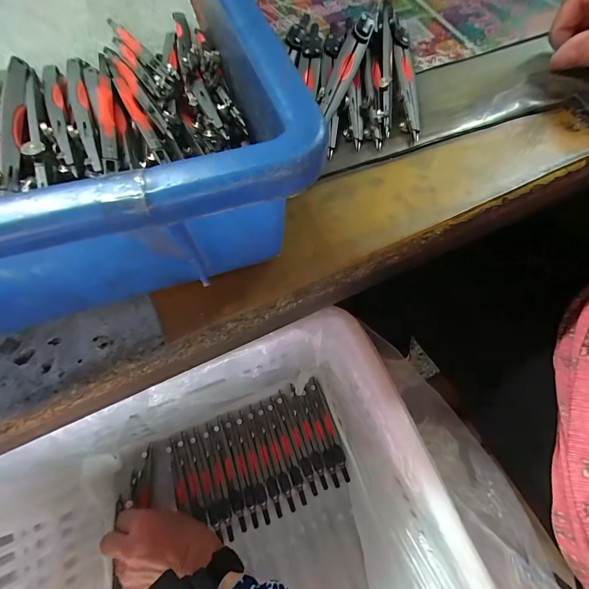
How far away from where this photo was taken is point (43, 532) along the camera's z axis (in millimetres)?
286

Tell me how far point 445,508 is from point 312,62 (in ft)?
1.054

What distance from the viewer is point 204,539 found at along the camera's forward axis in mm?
319

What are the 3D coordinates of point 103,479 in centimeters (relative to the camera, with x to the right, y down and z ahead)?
(-22.8, 22.1, 37.3)

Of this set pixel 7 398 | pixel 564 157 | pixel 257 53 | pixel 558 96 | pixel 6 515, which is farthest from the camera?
pixel 6 515

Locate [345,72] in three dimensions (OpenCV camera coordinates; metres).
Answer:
(0.033, -0.141, 0.196)

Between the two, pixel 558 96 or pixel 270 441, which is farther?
pixel 270 441

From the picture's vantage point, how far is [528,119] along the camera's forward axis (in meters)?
0.201

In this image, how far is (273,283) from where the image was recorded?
0.157 meters

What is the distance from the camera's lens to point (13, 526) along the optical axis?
0.264 meters

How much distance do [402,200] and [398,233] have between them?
2.5cm

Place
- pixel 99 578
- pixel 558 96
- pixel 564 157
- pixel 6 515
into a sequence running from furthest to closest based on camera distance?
pixel 99 578 > pixel 6 515 > pixel 558 96 > pixel 564 157

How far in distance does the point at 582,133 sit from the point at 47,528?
534mm

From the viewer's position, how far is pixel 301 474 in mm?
400

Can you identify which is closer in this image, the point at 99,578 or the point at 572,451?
the point at 572,451

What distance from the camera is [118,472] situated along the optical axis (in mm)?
391

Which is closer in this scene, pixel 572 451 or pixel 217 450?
pixel 572 451

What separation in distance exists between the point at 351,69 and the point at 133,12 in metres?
0.138

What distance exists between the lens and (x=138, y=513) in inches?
13.02

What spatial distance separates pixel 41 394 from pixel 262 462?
0.325 m

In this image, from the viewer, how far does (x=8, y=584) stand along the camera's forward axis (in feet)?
0.792

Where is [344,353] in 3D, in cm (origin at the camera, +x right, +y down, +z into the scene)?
(4.2, 5.0, 26.1)

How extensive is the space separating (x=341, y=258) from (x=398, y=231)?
1.36 inches
